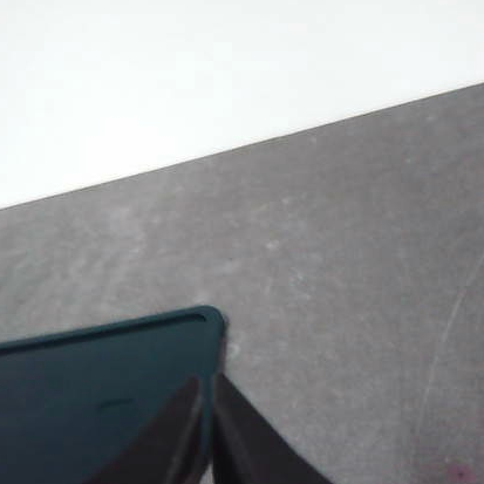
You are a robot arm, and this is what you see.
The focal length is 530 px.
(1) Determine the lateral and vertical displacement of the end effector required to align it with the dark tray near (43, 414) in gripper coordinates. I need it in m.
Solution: Left: 0.117 metres, then down: 0.168 metres.
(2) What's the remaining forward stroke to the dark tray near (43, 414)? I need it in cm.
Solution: About 21.6 centimetres.
